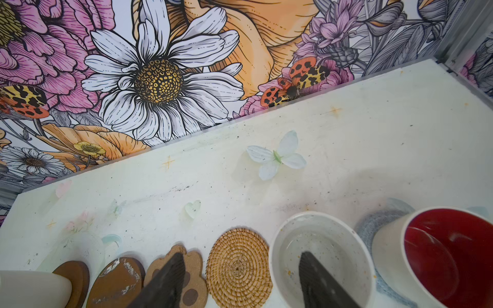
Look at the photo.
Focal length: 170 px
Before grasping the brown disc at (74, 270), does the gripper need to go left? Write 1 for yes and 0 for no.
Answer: 1
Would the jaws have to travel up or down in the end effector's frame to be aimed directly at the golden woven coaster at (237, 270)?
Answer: In the gripper frame, the vertical direction toward the golden woven coaster at (237, 270) is down.
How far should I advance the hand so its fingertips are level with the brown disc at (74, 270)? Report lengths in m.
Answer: About 0.154 meters along the axis.
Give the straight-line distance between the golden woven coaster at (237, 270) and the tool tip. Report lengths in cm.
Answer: The golden woven coaster at (237, 270) is 19.6 centimeters away.
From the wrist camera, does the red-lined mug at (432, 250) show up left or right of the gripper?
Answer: From what I can see, right.
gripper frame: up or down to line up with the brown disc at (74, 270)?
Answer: In the end effector's frame, the vertical direction toward the brown disc at (74, 270) is down.
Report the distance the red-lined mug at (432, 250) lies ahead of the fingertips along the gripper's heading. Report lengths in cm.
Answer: Around 7.6 centimeters forward.
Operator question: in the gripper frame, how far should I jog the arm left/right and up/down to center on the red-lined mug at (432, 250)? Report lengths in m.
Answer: To line the gripper up with the red-lined mug at (432, 250) in its own frame, it should move 0.232 meters right and 0.093 meters down.
